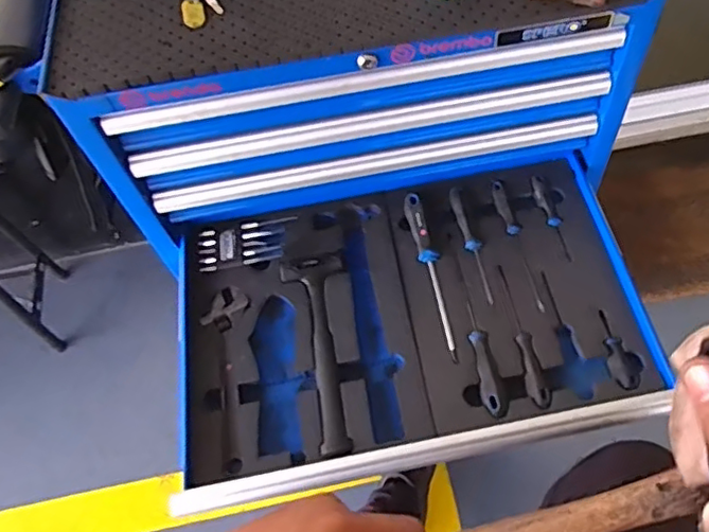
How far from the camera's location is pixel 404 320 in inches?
33.56

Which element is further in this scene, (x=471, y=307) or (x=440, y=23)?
(x=471, y=307)

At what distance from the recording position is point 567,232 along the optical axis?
88.4cm

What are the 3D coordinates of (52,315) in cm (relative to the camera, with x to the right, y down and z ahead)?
(-71.2, 11.0, 159.1)

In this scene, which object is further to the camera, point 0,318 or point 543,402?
point 0,318

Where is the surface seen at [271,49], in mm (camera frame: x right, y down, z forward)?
(-85, -230, 663)

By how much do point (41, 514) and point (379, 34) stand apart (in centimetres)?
132.0

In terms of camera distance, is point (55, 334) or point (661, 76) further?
point (661, 76)

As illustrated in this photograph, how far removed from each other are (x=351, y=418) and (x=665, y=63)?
1636mm

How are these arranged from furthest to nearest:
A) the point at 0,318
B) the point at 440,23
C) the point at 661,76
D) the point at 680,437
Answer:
1. the point at 661,76
2. the point at 0,318
3. the point at 440,23
4. the point at 680,437

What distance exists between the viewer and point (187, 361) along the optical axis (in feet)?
2.780

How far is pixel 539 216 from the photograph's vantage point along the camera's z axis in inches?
35.40

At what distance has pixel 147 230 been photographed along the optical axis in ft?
2.884

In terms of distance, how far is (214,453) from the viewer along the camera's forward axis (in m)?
0.795

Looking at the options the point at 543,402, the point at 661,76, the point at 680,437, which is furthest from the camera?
the point at 661,76

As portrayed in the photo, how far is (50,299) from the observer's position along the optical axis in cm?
160.8

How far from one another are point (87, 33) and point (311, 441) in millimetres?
526

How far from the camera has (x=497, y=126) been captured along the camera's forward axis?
0.843 metres

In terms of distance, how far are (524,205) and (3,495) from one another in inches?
55.23

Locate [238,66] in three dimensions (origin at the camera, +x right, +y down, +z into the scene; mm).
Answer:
(-118, -210, 661)

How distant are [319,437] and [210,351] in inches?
7.45

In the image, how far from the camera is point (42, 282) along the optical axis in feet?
5.282

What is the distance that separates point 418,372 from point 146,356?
43.16 inches
